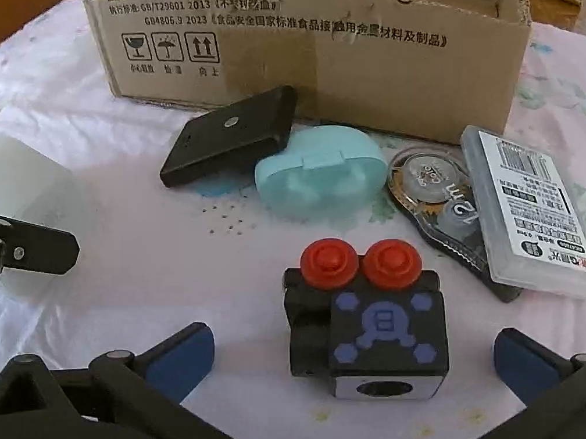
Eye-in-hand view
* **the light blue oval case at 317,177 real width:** 5.8 centimeters.
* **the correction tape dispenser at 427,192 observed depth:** 18.7 centimeters.
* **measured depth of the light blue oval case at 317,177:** 17.9 centimeters.
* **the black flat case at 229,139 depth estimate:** 19.0 centimeters.
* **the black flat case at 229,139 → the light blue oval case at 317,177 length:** 4.8 centimeters.
